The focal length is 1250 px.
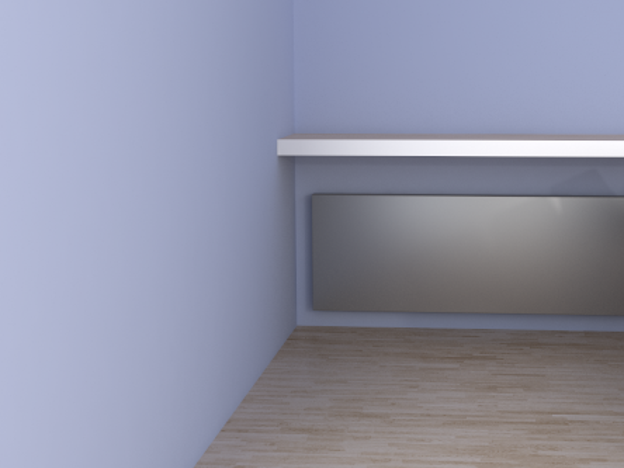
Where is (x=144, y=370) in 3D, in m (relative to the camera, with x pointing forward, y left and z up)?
(3.01, 0.40, -0.33)

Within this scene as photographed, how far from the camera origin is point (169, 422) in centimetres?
325

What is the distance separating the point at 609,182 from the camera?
521cm

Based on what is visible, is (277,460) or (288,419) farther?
(288,419)

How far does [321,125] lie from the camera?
17.6 feet

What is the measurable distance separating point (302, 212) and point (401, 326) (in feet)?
2.15

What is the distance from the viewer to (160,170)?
10.4ft

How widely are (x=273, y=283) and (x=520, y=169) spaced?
120 cm

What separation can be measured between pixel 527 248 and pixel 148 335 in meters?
2.54

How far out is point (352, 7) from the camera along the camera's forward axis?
207 inches

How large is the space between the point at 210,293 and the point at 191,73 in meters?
0.67

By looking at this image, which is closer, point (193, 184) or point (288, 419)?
point (193, 184)

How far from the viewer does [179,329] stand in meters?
3.36

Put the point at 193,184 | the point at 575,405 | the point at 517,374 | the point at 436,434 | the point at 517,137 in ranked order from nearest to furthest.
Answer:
the point at 193,184 → the point at 436,434 → the point at 575,405 → the point at 517,374 → the point at 517,137

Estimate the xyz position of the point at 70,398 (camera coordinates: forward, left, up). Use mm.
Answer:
(2480, 478, -327)

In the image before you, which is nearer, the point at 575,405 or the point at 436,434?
the point at 436,434

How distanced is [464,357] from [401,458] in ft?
4.30

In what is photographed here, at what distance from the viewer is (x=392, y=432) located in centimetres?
385

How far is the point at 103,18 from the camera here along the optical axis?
269 cm

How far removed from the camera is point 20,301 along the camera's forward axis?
2.21 m

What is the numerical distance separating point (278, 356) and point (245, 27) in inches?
52.9

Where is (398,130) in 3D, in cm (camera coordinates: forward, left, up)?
(531, -37, 44)

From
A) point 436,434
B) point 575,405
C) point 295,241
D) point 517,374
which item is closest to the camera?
point 436,434
